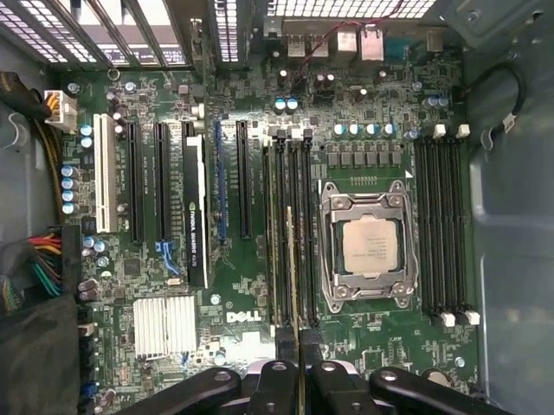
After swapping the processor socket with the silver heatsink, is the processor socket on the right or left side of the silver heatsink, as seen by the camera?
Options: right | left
left
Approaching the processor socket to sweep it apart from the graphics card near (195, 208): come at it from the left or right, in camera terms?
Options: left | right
left
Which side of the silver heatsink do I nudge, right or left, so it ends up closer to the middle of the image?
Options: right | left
left
